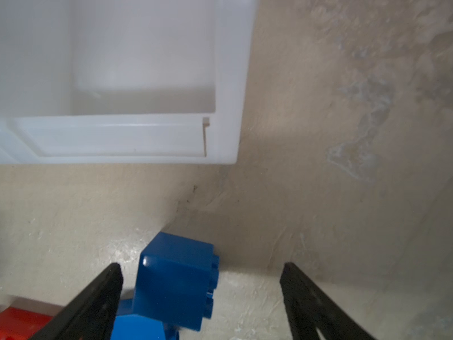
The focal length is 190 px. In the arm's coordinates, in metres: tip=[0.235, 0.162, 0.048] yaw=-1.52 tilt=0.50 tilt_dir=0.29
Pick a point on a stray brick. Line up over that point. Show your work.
Stray brick: at (177, 280)
Spot straight below the gripper: (201, 268)
Offset right in the image ≈ -0.012 m
Offset up in the image ≈ -0.005 m
Image right, in the arm's axes = (cos(yaw), sin(yaw)) = (cos(-1.52), sin(-1.52)) = (0.051, -0.999)
Image up, in the arm's axes = (-sin(yaw), cos(yaw)) = (0.999, 0.051)
Move = offset right × image right + offset up × image up = -0.012 × (0.051, -0.999) + (-0.005) × (0.999, 0.051) = (-0.006, 0.012) m
Target = tip + move = (0.235, 0.162) + (-0.006, 0.012) = (0.229, 0.174) m
Distance to move = √((-0.006)² + 0.012²) = 0.013 m
Lined up already (within 0.02 m)? 0.013 < 0.02, so yes
